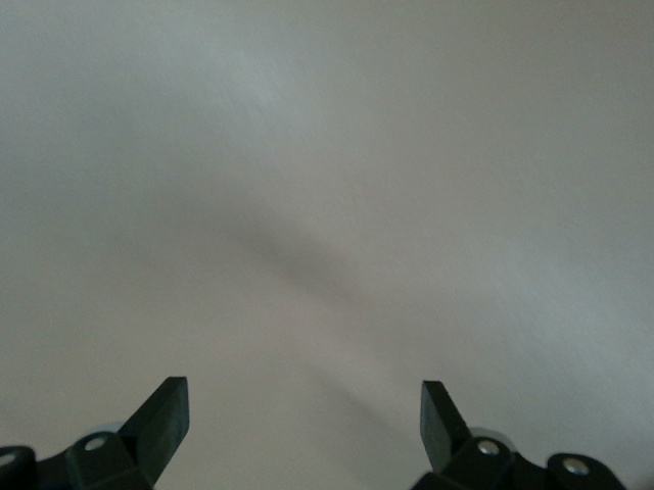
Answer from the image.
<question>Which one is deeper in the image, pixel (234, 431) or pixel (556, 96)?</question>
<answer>Pixel (234, 431)</answer>
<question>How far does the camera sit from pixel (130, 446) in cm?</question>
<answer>Approximately 11.1 centimeters</answer>
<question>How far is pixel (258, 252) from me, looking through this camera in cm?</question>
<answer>Approximately 26.2 centimeters</answer>
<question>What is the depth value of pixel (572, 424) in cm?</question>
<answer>Approximately 25.0 centimeters</answer>
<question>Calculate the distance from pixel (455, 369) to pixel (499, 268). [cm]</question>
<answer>Approximately 7.0 centimeters</answer>
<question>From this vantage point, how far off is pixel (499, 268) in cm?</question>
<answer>Approximately 24.7 centimeters</answer>
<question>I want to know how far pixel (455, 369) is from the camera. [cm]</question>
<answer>Approximately 25.5 centimeters</answer>
